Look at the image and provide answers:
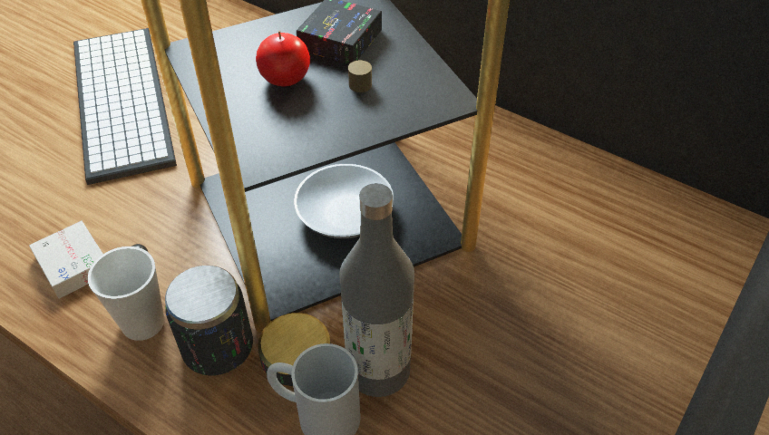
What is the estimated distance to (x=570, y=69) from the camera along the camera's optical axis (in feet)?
3.605

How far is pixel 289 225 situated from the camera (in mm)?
1050

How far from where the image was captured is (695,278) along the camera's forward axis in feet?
3.264

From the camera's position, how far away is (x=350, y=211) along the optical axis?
1061 mm

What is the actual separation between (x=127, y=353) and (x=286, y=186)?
0.325 meters

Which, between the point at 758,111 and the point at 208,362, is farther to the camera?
the point at 758,111

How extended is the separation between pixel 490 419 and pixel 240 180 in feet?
1.279

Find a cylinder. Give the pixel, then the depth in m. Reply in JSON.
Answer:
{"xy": [360, 76], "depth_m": 0.853}

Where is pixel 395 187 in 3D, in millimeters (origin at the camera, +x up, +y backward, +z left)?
(44, -1098, -16)

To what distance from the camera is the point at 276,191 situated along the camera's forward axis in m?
1.093

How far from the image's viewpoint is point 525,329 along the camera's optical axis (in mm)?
943

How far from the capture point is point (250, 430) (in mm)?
854

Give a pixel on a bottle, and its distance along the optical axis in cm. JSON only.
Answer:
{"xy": [378, 298], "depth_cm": 74.0}

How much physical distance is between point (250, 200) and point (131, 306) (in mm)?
267

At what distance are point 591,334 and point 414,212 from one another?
0.292 m

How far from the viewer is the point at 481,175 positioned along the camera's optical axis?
917 mm

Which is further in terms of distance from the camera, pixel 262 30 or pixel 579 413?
pixel 262 30

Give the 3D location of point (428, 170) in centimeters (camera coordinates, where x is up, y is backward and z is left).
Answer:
(7.0, -112.9, -6.5)

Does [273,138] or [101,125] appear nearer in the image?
[273,138]
